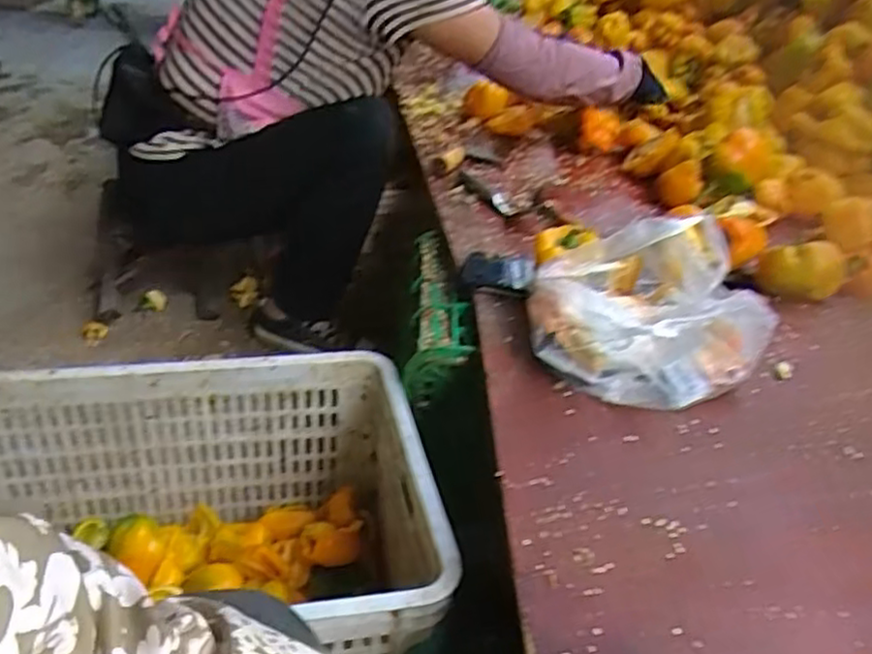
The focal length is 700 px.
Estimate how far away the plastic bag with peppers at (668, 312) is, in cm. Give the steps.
Edges: (527, 314), (777, 314)
Real span ~ 26.0 cm
Span in pixels = 777 - 527 = 250 px
Depth = focal length * real span / span in pixels = 700 * 26.0 / 250 = 72.8 cm
